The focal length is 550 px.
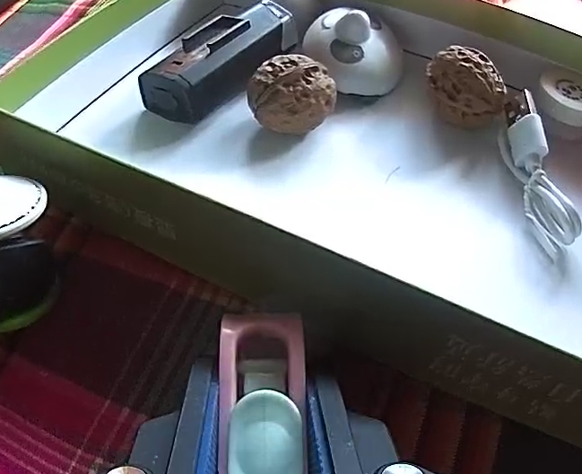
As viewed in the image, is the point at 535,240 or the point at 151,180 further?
the point at 535,240

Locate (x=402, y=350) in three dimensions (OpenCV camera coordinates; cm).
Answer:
(2.6, 2.7, 12.7)

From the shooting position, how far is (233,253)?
5.24 inches

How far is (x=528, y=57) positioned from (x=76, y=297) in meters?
0.189

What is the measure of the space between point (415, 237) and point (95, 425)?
0.105 m

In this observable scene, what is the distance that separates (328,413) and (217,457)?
2.3cm

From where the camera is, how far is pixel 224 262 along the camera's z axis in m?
0.139

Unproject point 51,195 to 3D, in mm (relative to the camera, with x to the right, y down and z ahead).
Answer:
(-76, -13, 164)

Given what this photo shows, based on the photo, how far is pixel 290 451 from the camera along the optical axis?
9.9 centimetres

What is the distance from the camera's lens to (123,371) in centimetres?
13.5

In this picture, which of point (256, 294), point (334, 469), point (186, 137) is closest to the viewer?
point (334, 469)

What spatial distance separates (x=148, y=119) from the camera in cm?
19.5

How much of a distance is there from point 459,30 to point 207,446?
0.623 ft

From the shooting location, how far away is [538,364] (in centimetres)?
10.5

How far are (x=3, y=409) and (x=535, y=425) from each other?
0.446 feet

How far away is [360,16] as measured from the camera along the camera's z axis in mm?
196

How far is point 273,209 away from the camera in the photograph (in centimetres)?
17.0

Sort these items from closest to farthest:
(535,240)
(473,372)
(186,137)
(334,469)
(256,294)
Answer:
(334,469) → (473,372) → (256,294) → (535,240) → (186,137)

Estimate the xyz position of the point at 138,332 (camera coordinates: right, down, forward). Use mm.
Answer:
(-41, 26, 143)

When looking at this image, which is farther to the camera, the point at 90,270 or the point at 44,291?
the point at 90,270

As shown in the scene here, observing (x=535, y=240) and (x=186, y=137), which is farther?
(x=186, y=137)

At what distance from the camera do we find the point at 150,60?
221 mm

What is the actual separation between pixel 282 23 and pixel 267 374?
5.84 inches
